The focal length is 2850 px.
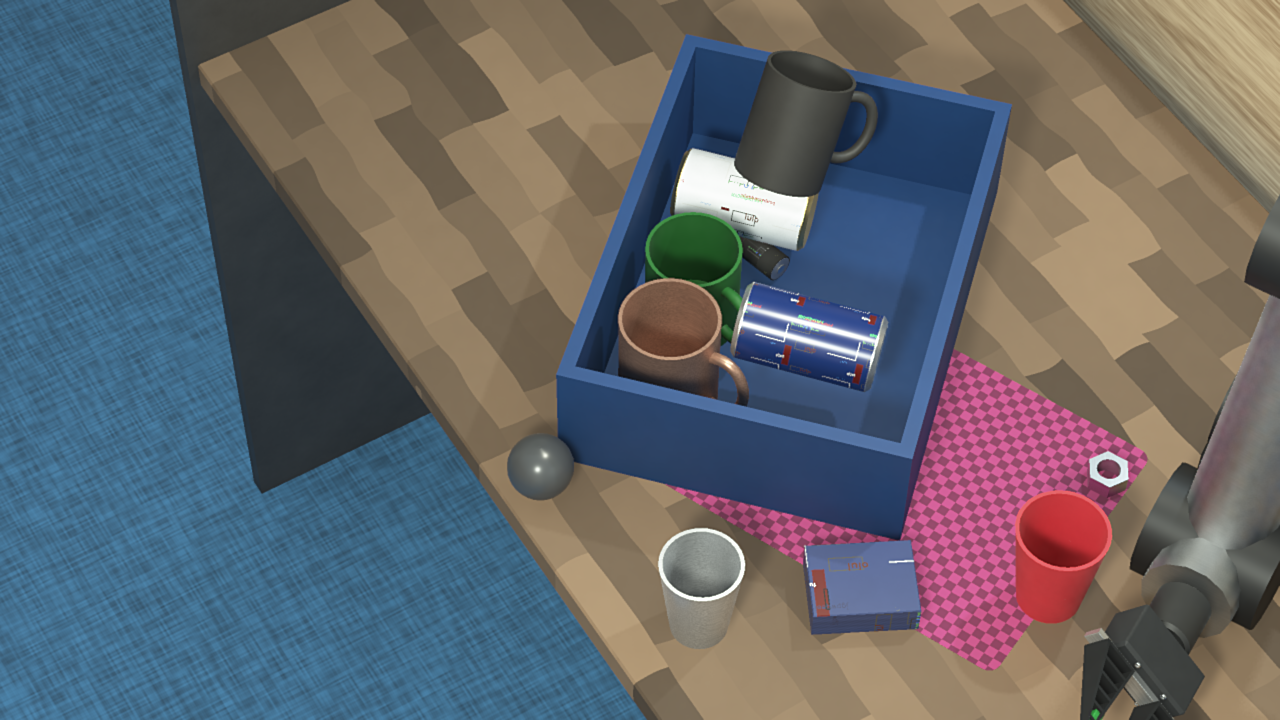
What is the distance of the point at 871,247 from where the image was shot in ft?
8.452

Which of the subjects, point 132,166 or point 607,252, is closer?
point 607,252

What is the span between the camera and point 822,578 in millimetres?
2331

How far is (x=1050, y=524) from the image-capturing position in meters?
2.328

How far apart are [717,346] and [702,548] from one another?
7.28 inches

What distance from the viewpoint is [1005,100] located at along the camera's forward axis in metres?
2.690

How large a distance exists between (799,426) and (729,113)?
42.1 centimetres

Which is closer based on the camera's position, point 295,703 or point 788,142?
point 788,142

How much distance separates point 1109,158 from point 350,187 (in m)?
0.704

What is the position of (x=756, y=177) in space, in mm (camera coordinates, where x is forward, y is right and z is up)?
(2465, 101, 158)

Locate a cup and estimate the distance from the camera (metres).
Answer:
(700,585), 2.335 metres

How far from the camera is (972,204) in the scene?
2455 mm

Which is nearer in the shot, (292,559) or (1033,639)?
(1033,639)

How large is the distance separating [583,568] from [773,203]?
37.3 cm

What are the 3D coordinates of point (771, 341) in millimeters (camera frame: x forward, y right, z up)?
(2370, 109, 15)

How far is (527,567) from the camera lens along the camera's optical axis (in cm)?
322.0

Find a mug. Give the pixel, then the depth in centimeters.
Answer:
[799, 124], 243.4 centimeters

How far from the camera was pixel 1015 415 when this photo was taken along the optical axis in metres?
2.468

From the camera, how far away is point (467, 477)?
10.805ft
